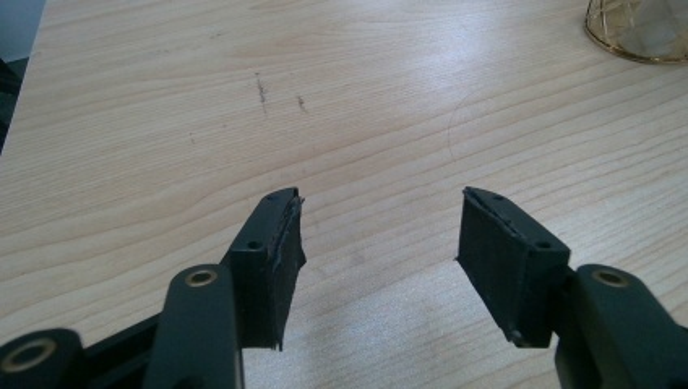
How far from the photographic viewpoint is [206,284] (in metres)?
0.066

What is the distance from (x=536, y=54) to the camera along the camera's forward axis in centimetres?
21.2

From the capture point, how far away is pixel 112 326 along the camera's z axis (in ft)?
0.460

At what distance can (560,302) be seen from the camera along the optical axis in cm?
7.0

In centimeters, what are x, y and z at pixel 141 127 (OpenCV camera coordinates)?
(-11.7, -3.9, 20.3)

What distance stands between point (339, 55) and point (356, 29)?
0.100 ft

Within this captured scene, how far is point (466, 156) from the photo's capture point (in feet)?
0.568

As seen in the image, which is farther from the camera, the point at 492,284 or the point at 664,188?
the point at 664,188

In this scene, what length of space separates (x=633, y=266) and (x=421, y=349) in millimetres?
91

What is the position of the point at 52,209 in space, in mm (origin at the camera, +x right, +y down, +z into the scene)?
(-146, 8, 175)

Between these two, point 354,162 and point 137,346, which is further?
point 354,162

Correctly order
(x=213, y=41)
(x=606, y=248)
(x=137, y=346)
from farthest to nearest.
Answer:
1. (x=213, y=41)
2. (x=606, y=248)
3. (x=137, y=346)

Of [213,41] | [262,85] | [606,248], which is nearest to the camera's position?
[606,248]

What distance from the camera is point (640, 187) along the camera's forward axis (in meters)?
0.157

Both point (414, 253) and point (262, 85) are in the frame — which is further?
point (262, 85)

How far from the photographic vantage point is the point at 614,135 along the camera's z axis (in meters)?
0.174

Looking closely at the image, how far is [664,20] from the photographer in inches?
7.34

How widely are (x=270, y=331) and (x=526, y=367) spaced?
0.096 meters

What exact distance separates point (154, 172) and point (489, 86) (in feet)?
0.620

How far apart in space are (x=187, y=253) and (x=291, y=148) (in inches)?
2.82

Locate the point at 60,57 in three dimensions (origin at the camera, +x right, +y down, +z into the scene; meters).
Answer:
(-0.202, -0.098, 0.249)

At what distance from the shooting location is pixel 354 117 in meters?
0.194

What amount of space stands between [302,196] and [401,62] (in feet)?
0.365
